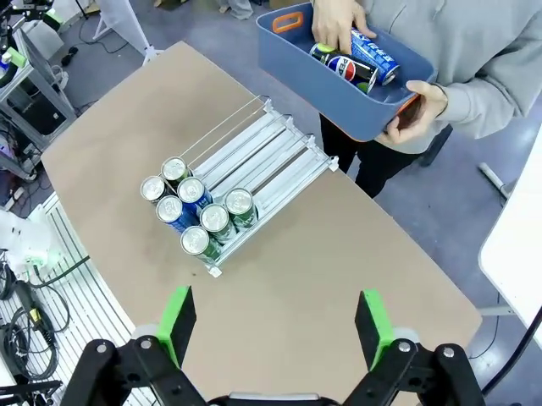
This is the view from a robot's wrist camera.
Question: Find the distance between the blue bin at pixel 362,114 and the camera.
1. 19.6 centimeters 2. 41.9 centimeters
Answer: 2.

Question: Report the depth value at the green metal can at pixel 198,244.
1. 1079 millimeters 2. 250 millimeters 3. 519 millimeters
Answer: 3.

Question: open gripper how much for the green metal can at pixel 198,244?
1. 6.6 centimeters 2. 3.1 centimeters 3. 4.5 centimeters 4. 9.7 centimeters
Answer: 3.

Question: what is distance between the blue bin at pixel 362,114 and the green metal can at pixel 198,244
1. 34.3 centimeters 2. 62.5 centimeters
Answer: 1.

